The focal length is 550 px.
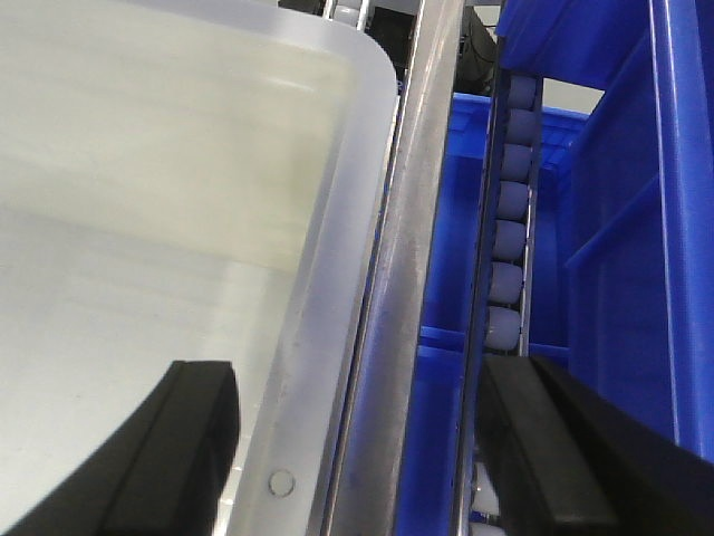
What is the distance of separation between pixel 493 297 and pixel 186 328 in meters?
0.218

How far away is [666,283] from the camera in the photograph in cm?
22.4

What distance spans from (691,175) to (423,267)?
182 millimetres

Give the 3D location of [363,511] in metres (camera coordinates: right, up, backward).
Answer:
(0.004, -0.146, -0.311)

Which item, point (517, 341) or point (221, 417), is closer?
point (221, 417)

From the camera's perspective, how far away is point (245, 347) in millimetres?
352

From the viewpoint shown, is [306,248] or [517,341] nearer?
[306,248]

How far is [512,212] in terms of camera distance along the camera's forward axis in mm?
445

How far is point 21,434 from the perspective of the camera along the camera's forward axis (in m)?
0.325

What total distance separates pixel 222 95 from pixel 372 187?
84 mm

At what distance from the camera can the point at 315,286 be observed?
0.172m

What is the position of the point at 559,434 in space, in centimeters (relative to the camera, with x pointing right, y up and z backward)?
(3.3, -3.1, -9.2)

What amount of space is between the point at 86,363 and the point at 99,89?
0.586 ft

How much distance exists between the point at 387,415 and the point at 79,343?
0.195 meters

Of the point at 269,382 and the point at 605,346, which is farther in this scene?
the point at 605,346

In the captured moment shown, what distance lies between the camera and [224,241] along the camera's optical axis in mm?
355

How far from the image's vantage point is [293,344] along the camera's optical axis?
162mm

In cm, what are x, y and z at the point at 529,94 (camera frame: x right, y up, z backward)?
(15.3, 13.6, -49.2)

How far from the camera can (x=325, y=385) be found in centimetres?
15.9

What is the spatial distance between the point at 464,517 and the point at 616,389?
0.121 meters

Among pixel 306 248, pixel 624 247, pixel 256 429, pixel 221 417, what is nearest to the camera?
pixel 221 417

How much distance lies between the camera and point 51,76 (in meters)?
0.244

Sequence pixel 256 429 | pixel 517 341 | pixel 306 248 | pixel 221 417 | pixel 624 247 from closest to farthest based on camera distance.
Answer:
pixel 221 417 → pixel 256 429 → pixel 306 248 → pixel 624 247 → pixel 517 341
